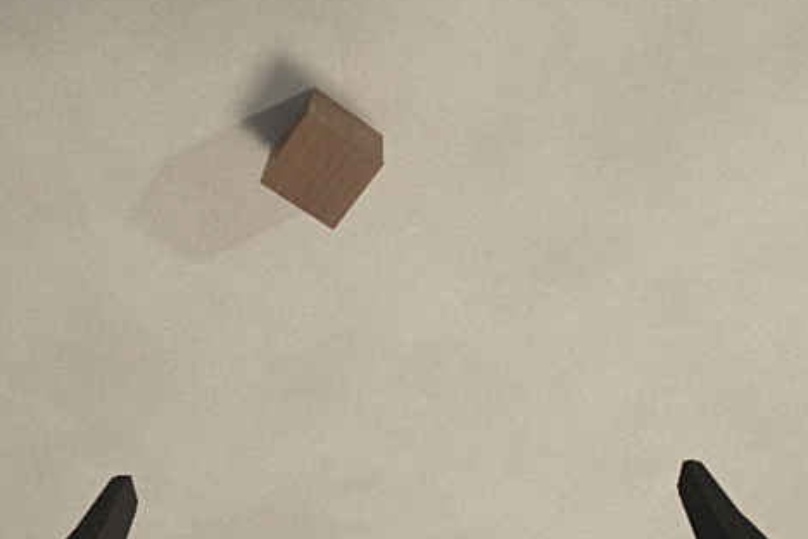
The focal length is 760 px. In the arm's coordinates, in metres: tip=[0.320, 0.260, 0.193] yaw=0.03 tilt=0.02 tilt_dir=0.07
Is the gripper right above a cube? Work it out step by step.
Cube: pixel (323, 159)
Spot straight below the gripper: (395, 187)
Error right in the image ~ -0.017 m
Error up in the image ~ 0.016 m
Image right, in the arm's axes = (cos(yaw), sin(yaw)) = (cos(0.03), sin(0.03)) = (1.000, 0.030)
Image up, in the arm's axes = (-sin(yaw), cos(yaw)) = (-0.030, 1.000)
Move = error right * image right + error up * image up = -0.017 * (1.000, 0.030) + 0.016 * (-0.030, 1.000) = (-0.017, 0.015) m
Goal = tip + move = (0.320, 0.260) + (-0.017, 0.015) = (0.303, 0.275) m
Length of the move = sqrt((-0.017)**2 + 0.015**2) = 0.023 m
Lined up (within 0.02 m)? 0.023 >= 0.02, so no
